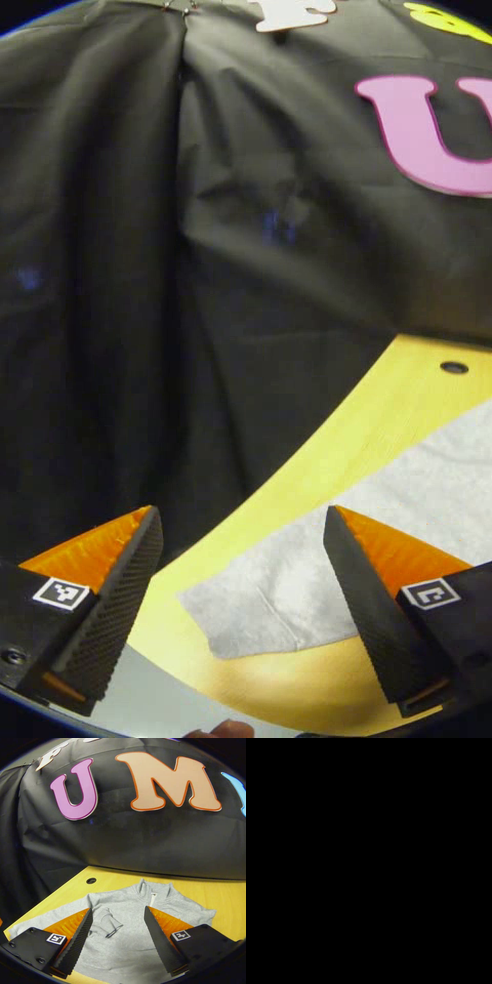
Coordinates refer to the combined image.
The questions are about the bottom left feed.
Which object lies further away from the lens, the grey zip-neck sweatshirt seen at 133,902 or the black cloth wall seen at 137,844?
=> the black cloth wall
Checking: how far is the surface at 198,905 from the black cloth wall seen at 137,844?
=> ~37.8 centimetres
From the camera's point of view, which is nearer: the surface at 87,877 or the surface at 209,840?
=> the surface at 209,840
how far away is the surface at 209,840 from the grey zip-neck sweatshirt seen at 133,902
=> ~41.6 centimetres
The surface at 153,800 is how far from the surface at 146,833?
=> ~15.7 centimetres
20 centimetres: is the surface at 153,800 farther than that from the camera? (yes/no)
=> yes
